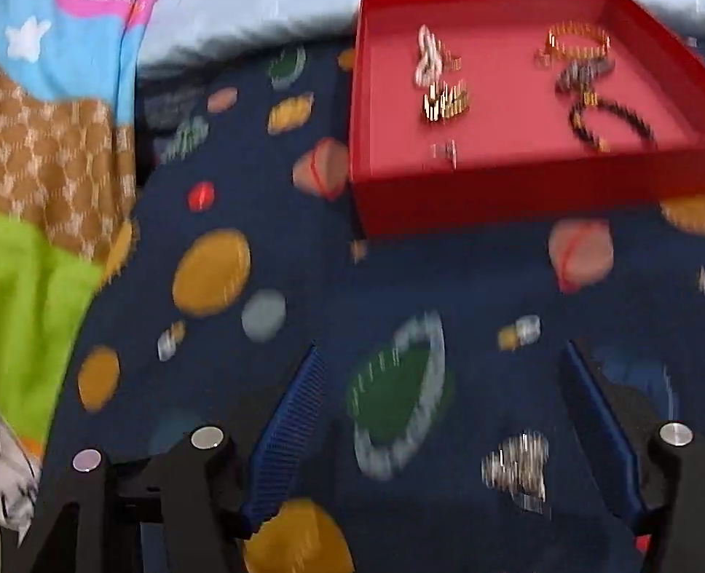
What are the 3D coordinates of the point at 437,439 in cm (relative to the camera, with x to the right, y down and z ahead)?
(3.3, 6.4, 17.6)

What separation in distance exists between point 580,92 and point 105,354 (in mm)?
358

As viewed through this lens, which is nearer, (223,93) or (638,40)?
(638,40)

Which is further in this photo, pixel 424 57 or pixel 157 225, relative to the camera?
pixel 424 57

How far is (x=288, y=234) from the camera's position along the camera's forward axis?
0.832 feet

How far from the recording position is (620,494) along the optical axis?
6.5 cm

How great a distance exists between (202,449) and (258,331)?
144 millimetres

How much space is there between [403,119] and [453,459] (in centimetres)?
22.0

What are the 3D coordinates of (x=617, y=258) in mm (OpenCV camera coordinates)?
(132, -11, 197)

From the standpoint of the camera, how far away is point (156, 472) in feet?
0.263

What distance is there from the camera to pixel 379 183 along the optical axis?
19.9cm

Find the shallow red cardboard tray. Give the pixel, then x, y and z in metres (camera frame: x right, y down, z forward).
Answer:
(557, 186), at (0.100, -0.048, 0.199)

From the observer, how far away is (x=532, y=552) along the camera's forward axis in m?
0.142

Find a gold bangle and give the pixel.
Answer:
(576,37)

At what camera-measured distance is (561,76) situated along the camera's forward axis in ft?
0.902

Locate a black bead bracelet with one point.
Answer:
(609,121)

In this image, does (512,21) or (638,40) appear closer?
(638,40)

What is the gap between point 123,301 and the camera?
253mm

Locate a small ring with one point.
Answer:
(443, 151)

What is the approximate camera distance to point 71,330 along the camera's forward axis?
0.953 ft

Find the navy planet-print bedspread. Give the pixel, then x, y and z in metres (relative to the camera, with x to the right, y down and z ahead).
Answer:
(440,309), at (0.041, 0.011, 0.208)

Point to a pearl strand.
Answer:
(427, 60)

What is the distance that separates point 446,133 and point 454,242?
89 millimetres
